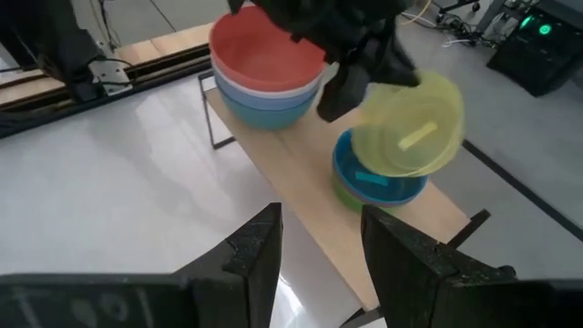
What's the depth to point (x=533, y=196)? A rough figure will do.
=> Approximately 174 centimetres.
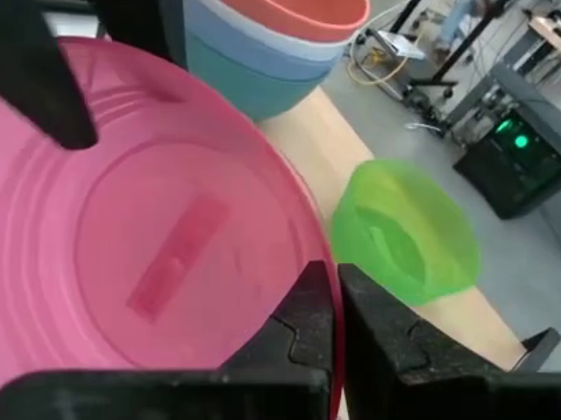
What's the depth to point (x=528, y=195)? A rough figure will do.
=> Approximately 279 centimetres.
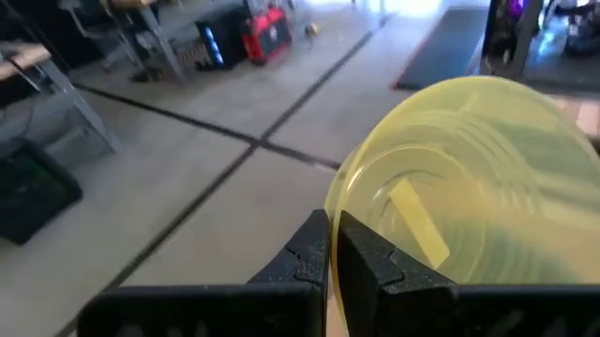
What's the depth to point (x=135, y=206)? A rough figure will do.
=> Approximately 201 centimetres.
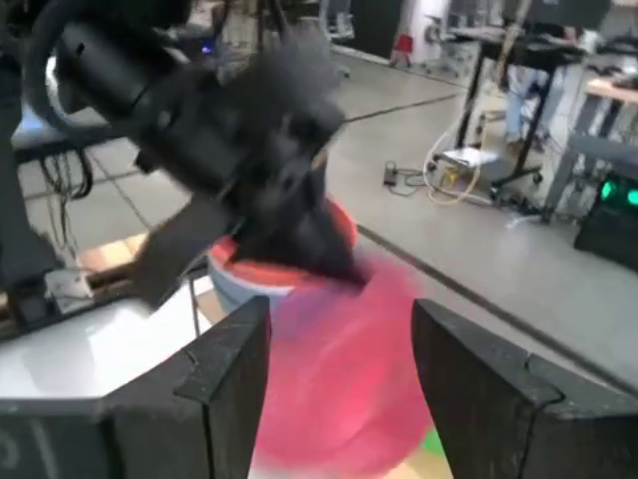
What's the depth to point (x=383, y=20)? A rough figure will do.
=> Approximately 572 centimetres.
